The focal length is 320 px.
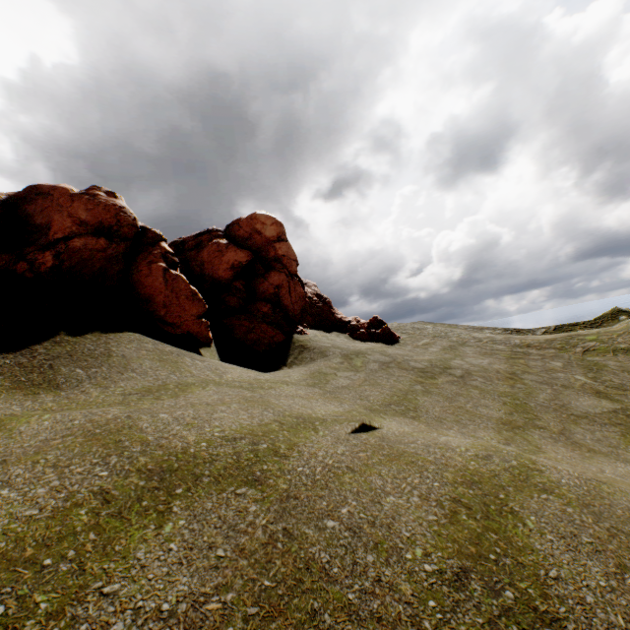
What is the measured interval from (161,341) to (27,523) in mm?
7476

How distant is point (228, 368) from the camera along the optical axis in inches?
412

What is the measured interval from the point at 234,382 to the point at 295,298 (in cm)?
1236

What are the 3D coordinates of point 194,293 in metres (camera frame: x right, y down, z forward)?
(-4.58, -0.80, 11.96)

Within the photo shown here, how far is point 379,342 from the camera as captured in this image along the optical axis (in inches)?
775

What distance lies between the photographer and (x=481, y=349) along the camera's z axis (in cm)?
1848

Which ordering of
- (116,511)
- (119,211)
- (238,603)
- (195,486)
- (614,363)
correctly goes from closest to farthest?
(238,603)
(116,511)
(195,486)
(119,211)
(614,363)

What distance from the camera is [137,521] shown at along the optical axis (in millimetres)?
3324

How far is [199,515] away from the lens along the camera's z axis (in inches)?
139

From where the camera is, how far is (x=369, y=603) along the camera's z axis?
2.88m

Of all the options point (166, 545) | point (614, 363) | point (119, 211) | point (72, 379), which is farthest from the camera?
point (614, 363)

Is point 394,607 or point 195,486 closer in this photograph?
point 394,607

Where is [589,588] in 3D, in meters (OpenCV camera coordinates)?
(2.92, 2.91, 3.36)

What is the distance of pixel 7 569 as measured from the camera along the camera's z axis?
8.75ft

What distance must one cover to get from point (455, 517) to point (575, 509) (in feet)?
6.56

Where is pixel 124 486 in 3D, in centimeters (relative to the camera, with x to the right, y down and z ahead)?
(-224, 202, 371)

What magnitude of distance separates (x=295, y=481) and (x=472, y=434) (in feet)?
20.6

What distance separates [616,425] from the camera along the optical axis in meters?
10.5

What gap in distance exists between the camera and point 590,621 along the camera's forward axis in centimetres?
304

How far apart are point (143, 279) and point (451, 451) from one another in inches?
419

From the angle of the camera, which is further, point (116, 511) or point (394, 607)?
point (116, 511)

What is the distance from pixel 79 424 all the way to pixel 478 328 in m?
63.7
